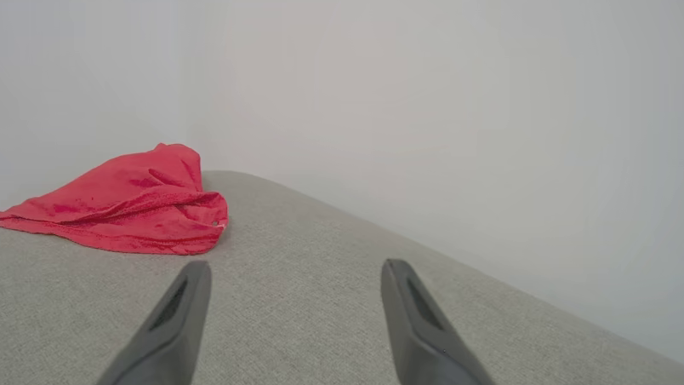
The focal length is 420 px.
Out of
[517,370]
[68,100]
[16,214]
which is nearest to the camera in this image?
[517,370]

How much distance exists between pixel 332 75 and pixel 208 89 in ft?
1.151

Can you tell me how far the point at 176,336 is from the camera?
3.09 inches

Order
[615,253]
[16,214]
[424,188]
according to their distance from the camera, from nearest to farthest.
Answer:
[16,214] < [615,253] < [424,188]

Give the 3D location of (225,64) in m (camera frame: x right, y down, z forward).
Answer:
(-0.234, -0.257, 0.850)

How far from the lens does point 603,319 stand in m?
0.532

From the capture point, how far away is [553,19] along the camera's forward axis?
0.496 meters

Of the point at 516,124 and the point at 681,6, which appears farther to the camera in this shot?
the point at 516,124

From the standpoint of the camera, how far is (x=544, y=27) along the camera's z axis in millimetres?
503

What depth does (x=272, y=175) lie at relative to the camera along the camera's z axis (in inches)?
32.83

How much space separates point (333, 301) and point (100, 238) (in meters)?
0.242

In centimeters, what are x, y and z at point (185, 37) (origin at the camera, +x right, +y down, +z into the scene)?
(-34.2, -33.9, 91.8)

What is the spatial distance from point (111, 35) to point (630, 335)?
1011 millimetres

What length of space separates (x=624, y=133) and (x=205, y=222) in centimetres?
44.5

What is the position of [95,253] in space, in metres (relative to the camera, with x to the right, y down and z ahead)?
(-0.231, 0.056, 0.366)

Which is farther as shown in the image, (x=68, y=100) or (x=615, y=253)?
(x=68, y=100)

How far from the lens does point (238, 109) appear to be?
2.812 ft

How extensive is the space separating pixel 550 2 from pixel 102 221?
1.743ft

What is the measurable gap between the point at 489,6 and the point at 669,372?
1.343 feet

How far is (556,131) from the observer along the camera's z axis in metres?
0.520

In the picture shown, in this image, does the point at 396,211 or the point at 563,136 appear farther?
the point at 396,211

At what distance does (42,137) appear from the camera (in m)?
0.787

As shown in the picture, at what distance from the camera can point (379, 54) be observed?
630 mm
